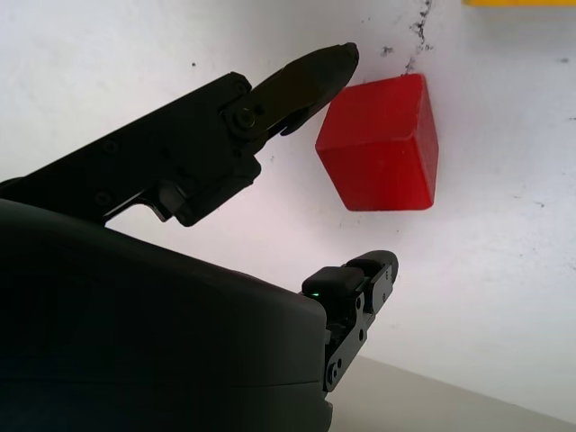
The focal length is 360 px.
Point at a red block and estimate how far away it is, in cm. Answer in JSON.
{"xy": [381, 143], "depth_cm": 15.6}
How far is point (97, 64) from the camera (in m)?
0.241
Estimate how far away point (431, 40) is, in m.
0.161
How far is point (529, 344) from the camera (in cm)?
39.2
